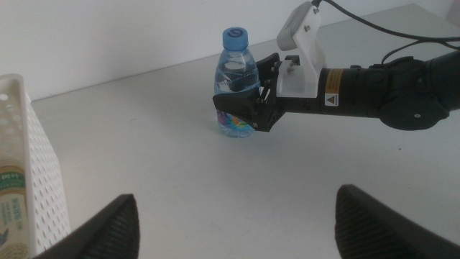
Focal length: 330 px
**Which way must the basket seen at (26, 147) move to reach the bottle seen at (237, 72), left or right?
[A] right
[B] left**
A

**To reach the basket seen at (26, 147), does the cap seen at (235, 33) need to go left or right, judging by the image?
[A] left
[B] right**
A

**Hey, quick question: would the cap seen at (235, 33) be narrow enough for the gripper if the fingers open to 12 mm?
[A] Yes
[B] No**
B

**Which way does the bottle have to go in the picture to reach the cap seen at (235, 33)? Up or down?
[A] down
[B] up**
B

